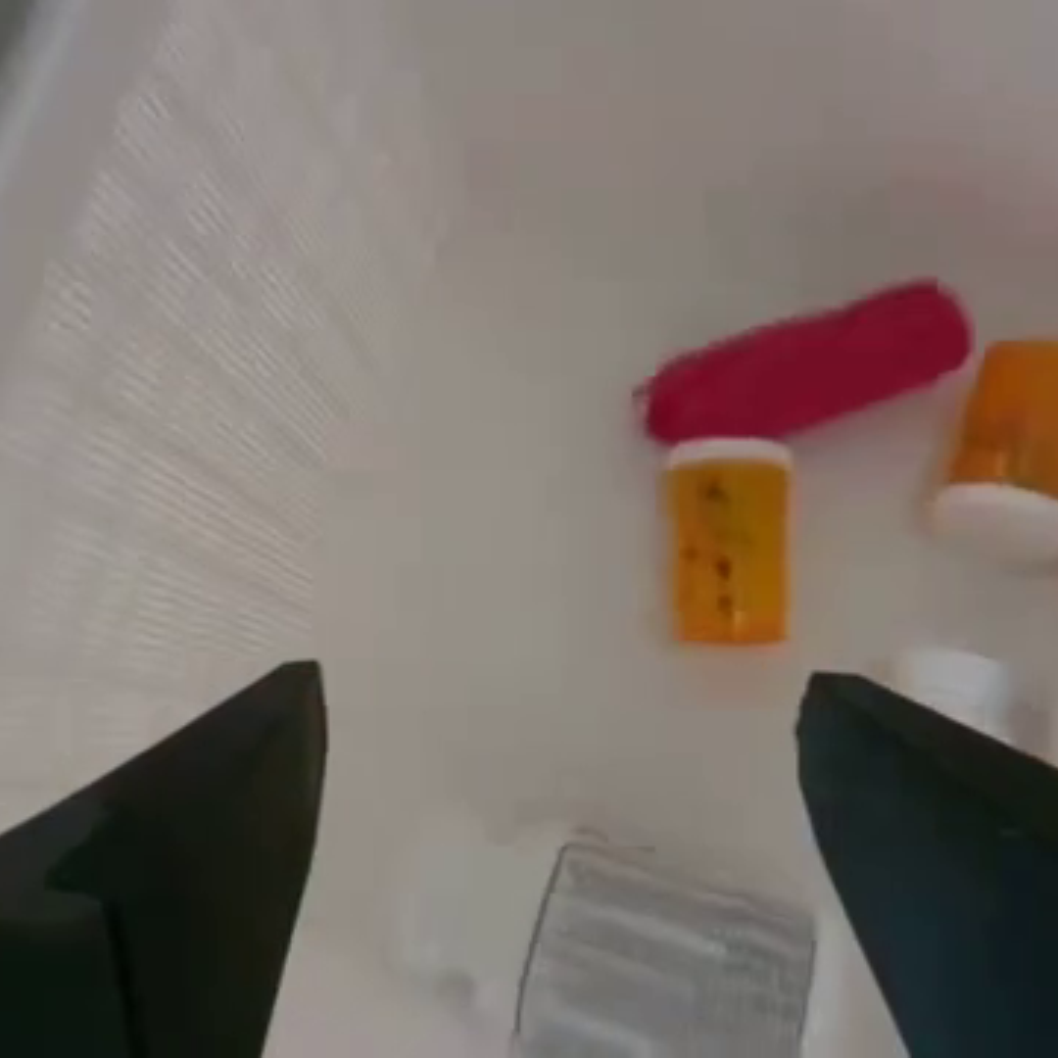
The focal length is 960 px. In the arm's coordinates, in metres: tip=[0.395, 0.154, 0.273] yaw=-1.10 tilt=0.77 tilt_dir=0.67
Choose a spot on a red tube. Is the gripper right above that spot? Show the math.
Red tube: pixel (803, 360)
Where the gripper would land: (648, 869)
Gap right in the image ~ 0.071 m
Gap up in the image ~ 0.173 m
Image right, in the arm's axes = (cos(yaw), sin(yaw)) = (cos(-1.10), sin(-1.10)) = (0.454, -0.891)
Image up, in the arm's axes = (-sin(yaw), cos(yaw)) = (0.891, 0.454)
Move = gap right * image right + gap up * image up = 0.071 * (0.454, -0.891) + 0.173 * (0.891, 0.454) = (0.186, 0.015) m
New position = tip + move = (0.395, 0.154) + (0.186, 0.015) = (0.581, 0.169) m
Distance to move = sqrt(0.186**2 + 0.015**2) = 0.187 m
Lined up (within 0.02 m)? 0.187 >= 0.02, so no
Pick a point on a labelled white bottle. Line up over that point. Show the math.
Labelled white bottle: pixel (630, 927)
Where the gripper would land: (648, 869)
Gap right in the image ~ -0.007 m
Gap up in the image ~ -0.020 m
Image right, in the arm's axes = (cos(yaw), sin(yaw)) = (cos(-1.10), sin(-1.10)) = (0.454, -0.891)
Image up, in the arm's axes = (-sin(yaw), cos(yaw)) = (0.891, 0.454)
Move = gap right * image right + gap up * image up = -0.007 * (0.454, -0.891) + (-0.020) * (0.891, 0.454) = (-0.021, -0.003) m
New position = tip + move = (0.395, 0.154) + (-0.021, -0.003) = (0.374, 0.151) m
Distance to move = sqrt((-0.021)**2 + (-0.003)**2) = 0.021 m
Lined up to begin with (within 0.02 m)? 0.021 >= 0.02, so no
